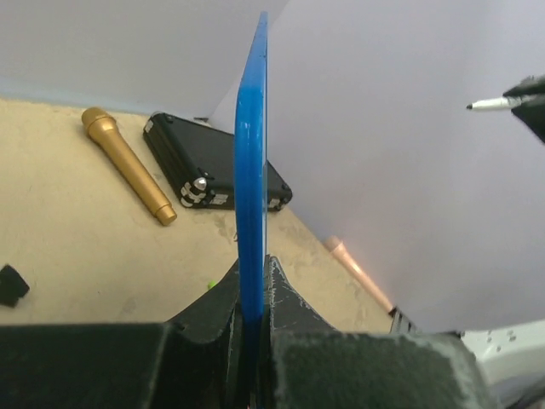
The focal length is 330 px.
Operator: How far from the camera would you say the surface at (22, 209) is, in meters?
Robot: 0.374
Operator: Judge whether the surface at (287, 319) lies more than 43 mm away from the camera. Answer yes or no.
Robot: yes
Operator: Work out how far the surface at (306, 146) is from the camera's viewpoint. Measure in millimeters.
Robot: 873
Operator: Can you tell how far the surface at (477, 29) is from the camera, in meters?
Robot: 0.681
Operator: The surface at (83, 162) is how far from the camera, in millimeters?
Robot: 492
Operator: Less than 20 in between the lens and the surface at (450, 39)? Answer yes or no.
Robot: no
